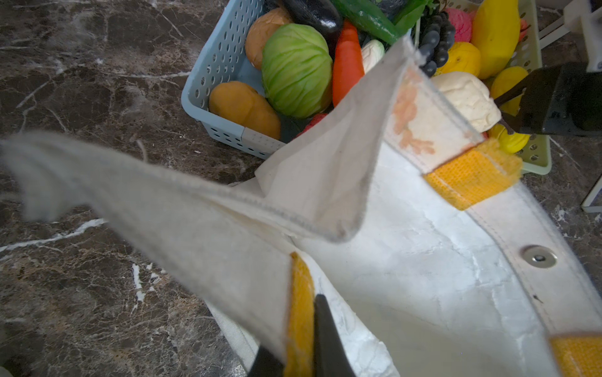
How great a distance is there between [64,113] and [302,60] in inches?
11.53

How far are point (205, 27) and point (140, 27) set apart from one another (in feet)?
0.283

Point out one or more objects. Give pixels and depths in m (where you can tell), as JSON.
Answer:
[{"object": "yellow strap", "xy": [301, 294]}, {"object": "bag", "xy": [424, 261], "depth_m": 0.198}]

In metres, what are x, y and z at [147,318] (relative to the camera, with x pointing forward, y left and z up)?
(0.233, 0.167, -0.134)

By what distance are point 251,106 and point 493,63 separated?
36.1cm

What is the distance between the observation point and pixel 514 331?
0.576 feet

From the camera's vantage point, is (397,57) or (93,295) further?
(93,295)

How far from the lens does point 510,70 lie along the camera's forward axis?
0.308m

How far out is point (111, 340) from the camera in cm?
22.3

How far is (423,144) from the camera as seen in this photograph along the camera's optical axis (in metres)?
0.111

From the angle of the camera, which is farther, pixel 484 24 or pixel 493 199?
pixel 484 24

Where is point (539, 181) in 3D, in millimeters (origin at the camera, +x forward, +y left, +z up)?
(384, -443, 12)

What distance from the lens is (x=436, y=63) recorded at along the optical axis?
0.864 feet

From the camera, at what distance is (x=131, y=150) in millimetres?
261

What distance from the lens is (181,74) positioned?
29.2 centimetres

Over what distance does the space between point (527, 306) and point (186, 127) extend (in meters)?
0.385

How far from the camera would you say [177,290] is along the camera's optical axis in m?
0.243

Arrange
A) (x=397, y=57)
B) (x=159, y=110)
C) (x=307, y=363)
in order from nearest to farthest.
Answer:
1. (x=307, y=363)
2. (x=397, y=57)
3. (x=159, y=110)
